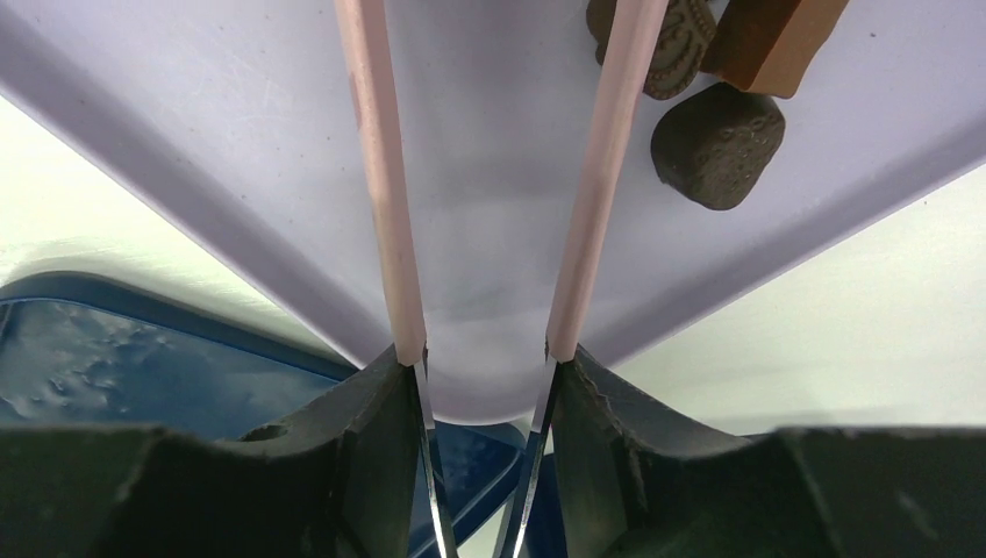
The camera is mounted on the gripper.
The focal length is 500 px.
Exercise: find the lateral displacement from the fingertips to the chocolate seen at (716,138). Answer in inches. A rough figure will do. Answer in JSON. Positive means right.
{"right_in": 2}
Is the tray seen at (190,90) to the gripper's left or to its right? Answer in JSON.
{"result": "left"}
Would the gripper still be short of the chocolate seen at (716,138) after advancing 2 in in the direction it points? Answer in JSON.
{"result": false}
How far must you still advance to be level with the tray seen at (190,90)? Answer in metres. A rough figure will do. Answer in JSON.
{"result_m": 0.02}
